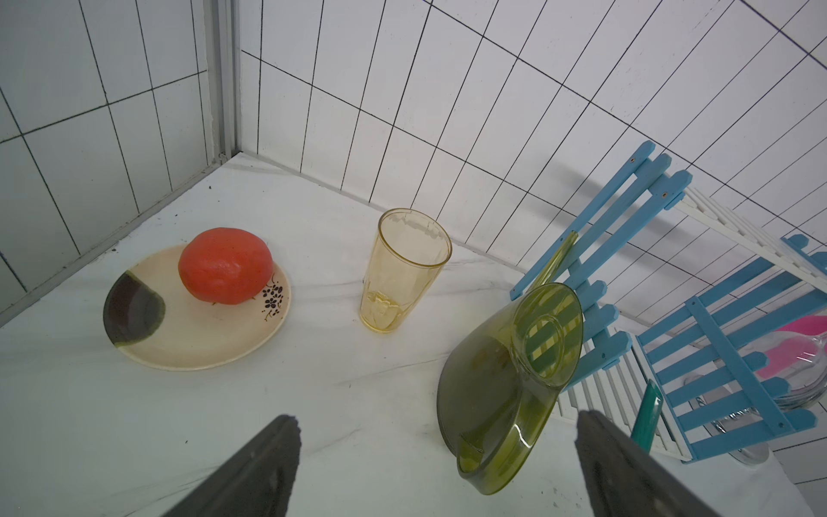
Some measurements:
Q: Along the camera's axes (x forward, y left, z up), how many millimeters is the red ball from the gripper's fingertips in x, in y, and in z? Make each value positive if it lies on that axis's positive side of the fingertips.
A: 185, 192, 45
